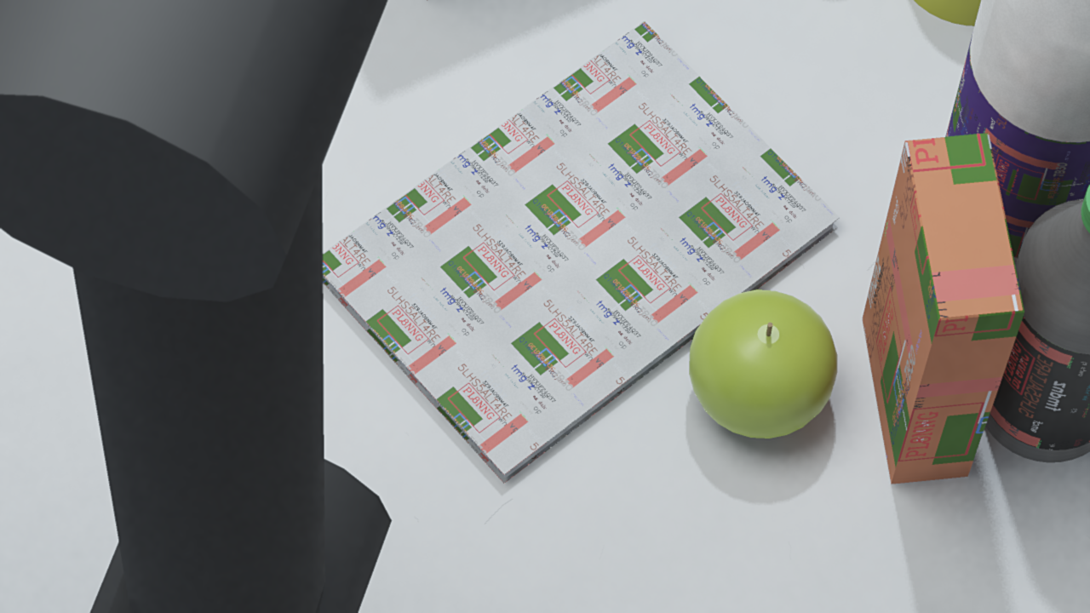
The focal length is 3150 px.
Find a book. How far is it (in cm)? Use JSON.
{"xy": [573, 249], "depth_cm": 154.6}
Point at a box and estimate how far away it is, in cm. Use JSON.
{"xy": [941, 307], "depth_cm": 134.7}
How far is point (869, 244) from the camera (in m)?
1.563
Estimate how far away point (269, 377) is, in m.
1.009
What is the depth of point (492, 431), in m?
1.502
